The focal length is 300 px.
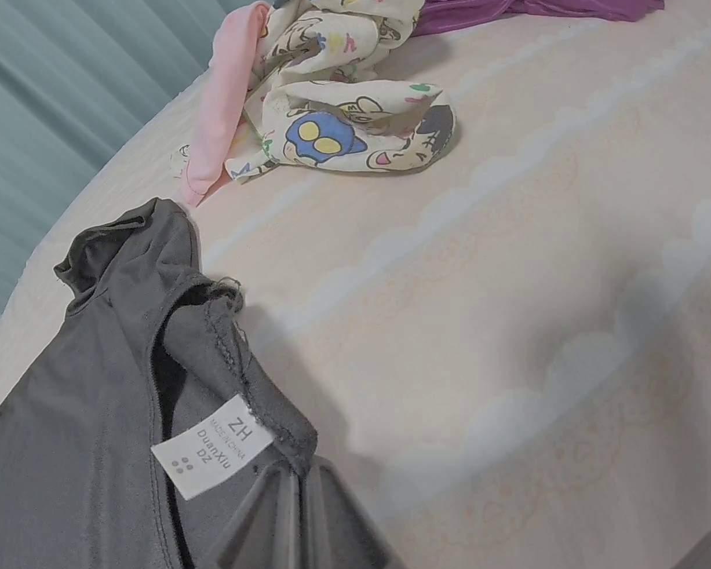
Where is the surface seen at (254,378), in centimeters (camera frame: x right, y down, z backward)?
(-3.4, 3.2, -9.5)

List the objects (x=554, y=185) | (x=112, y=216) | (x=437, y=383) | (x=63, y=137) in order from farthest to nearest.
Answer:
1. (x=63, y=137)
2. (x=112, y=216)
3. (x=554, y=185)
4. (x=437, y=383)

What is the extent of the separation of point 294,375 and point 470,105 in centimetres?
17.0

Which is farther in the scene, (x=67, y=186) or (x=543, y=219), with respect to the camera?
(x=67, y=186)

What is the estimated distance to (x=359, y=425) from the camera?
92mm

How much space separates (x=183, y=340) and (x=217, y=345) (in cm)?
2.0

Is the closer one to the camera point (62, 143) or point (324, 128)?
point (324, 128)

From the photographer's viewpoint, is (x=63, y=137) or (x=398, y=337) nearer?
(x=398, y=337)

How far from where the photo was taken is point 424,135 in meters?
0.131

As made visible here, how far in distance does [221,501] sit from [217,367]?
0.051 metres

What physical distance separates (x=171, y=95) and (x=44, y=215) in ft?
3.149

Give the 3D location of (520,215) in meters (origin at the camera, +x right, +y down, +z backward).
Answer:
(0.063, -0.027, -0.111)

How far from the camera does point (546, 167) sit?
0.117m

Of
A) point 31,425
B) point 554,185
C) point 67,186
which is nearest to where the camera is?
point 554,185

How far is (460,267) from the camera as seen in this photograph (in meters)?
0.109

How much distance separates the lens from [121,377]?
0.138 meters

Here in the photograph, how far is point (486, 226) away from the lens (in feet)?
0.373

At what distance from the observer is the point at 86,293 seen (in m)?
0.224

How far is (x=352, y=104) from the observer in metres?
0.144

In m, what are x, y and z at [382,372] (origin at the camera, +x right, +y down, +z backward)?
(0.010, 0.029, -0.099)

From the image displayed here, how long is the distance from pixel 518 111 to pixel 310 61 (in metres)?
0.118

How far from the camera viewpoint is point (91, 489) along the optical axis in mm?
102

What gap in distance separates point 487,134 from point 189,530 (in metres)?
0.220
